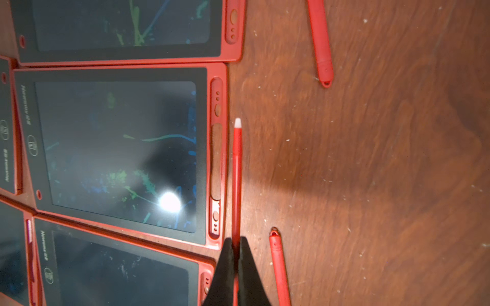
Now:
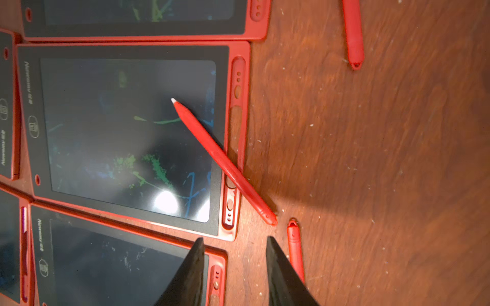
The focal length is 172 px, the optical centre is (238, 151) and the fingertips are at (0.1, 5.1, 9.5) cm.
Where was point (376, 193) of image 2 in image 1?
[351, 203]
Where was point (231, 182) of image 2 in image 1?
[216, 194]
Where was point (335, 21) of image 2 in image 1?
[306, 41]
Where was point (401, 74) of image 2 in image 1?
[370, 90]
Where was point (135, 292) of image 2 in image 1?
[133, 297]
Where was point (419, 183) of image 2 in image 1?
[392, 194]
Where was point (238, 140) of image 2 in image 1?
[220, 155]
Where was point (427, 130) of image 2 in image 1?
[397, 143]
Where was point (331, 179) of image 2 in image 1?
[308, 191]
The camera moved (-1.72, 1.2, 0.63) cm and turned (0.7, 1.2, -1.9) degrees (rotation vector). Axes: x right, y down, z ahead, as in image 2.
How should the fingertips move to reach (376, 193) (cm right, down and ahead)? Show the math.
Match in image 1: (351, 203)
Lens distortion: small
With the camera's turn undone = (351, 203) rotated by (-0.7, -1.2, 1.9) degrees = (345, 208)
Parallax in x = 345 − 376 = -31 px
Pixels from centre = 345 − 238 = 107 px
Depth = (focal length × move right − pixels from centre × move ahead) / parallax = (172 × (-1.72) − 107 × 0.63) / (-31) = (-295.84 − 67.41) / (-31) = -363.25 / (-31) = 11.7 cm
Right of the camera ≈ 9.5 cm
Down from the camera ≈ 2.7 cm
Offset = (right, down, depth) − fingertips = (9.5, 2.7, 11.7) − (0.1, 5.1, 9.5) = (9.4, -2.4, 2.2) cm
Would the fingertips close on that exact spot? no
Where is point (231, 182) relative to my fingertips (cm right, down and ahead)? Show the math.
Match in image 1: (216, 194)
Lens distortion: small
With the camera's turn undone = (216, 194) rotated by (-0.7, -1.2, 1.9) degrees = (211, 196)
Parallax in x = 211 − 231 = -20 px
Pixels from centre = 211 − 238 = -27 px
Depth = (focal length × move right − pixels from centre × move ahead) / parallax = (172 × (-1.72) − (-27) × 0.63) / (-20) = (-295.84 − (-17.01)) / (-20) = -278.83 / (-20) = 13.9 cm
Right of the camera ≈ -0.5 cm
Down from the camera ≈ 2.3 cm
Offset = (right, down, depth) − fingertips = (-0.5, 2.3, 13.9) − (0.1, 5.1, 9.5) = (-0.6, -2.8, 4.4) cm
Would the fingertips close on that exact spot? no
